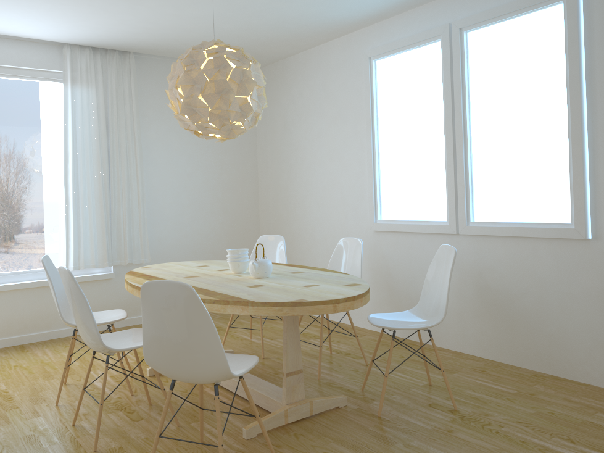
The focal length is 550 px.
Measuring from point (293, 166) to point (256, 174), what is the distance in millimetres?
707

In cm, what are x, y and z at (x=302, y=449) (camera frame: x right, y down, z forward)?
(0, 107, 270)

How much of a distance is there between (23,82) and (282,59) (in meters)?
2.53

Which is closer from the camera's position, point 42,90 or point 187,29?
point 187,29

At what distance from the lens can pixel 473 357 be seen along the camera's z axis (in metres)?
4.04

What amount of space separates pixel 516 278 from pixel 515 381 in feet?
2.22

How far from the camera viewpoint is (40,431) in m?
3.03

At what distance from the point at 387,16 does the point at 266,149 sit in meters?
2.18

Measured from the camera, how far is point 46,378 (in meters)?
3.92

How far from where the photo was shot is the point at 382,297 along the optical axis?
481 cm

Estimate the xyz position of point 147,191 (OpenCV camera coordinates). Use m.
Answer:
(-1.57, -0.36, 5.54)

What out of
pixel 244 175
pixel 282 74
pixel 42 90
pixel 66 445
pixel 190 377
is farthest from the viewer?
pixel 244 175

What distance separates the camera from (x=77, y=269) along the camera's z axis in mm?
5068

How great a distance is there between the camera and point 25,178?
4952mm

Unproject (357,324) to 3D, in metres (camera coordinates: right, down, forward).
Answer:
(0.51, 0.90, 5.10)

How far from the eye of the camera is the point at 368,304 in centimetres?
497

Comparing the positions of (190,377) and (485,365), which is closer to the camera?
(190,377)

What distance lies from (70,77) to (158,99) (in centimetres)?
89

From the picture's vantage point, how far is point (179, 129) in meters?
5.73

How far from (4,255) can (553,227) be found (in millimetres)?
4475

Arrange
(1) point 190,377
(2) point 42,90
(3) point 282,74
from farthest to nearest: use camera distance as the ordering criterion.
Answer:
(3) point 282,74 > (2) point 42,90 > (1) point 190,377

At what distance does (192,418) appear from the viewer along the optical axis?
123 inches
